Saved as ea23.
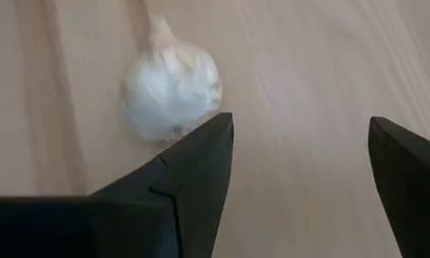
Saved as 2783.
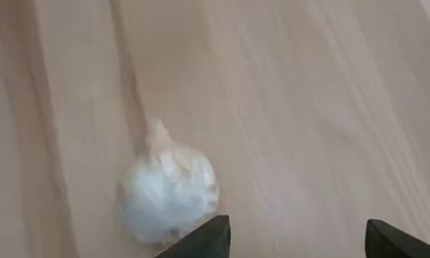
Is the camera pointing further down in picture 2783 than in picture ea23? No
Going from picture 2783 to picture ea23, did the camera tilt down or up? Down
